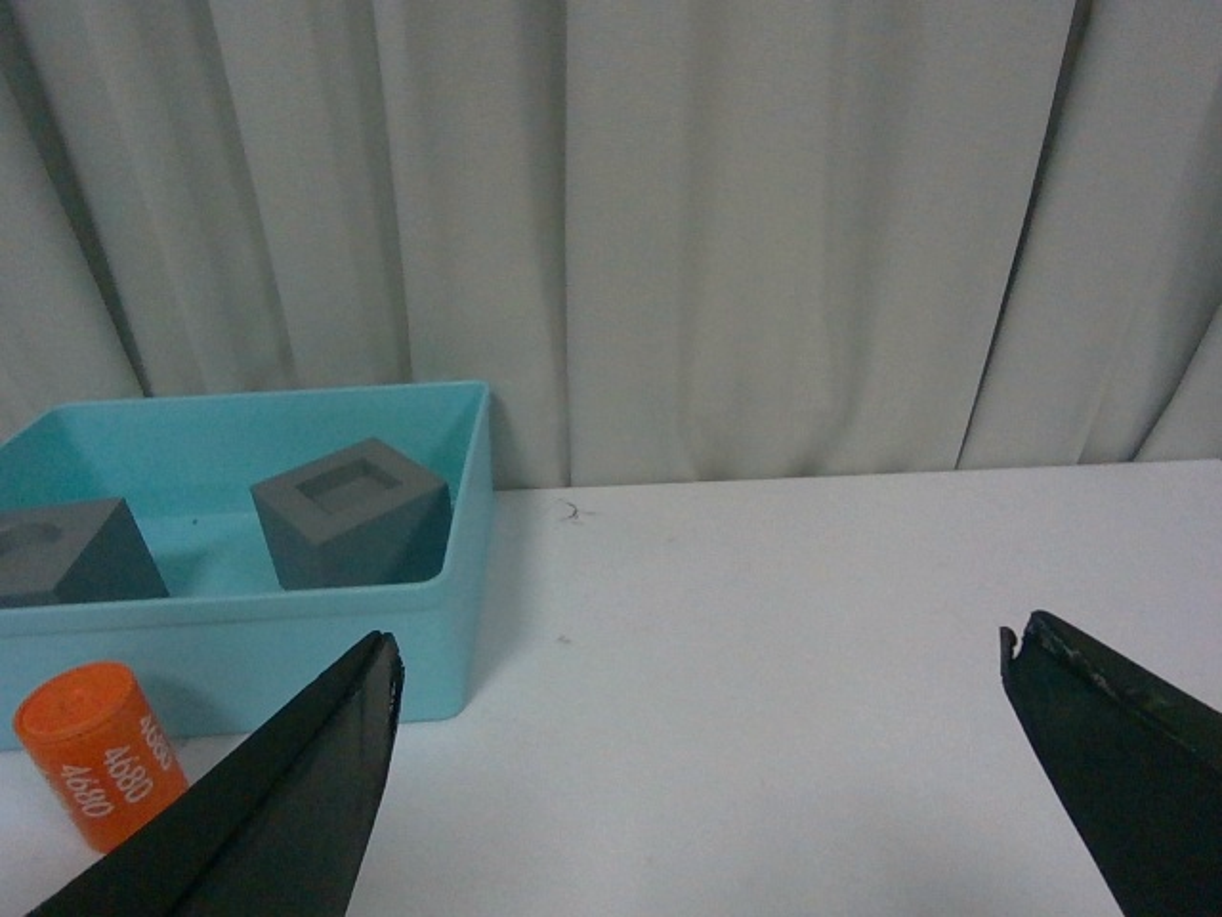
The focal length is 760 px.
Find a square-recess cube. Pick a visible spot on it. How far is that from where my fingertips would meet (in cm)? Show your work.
Where the fingertips would meet: at (672, 638), depth ≈ 10.0 cm
Square-recess cube: at (358, 516), depth ≈ 44.5 cm
Forward = object depth − fingertip depth = 44.5 − 10.0 = 34.5 cm
Right of the fingertips ≈ -15.7 cm
Down from the fingertips ≈ 0.6 cm
Total distance = √(forward² + right² + down²) = √(34.5² + (-15.7)² + 0.6²) = 37.9 cm
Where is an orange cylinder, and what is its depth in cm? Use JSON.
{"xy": [86, 725], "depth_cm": 32.0}
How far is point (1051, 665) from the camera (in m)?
0.093
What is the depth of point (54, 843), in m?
0.361
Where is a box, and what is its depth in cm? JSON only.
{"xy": [90, 447], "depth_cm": 56.5}
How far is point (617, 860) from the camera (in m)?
0.351
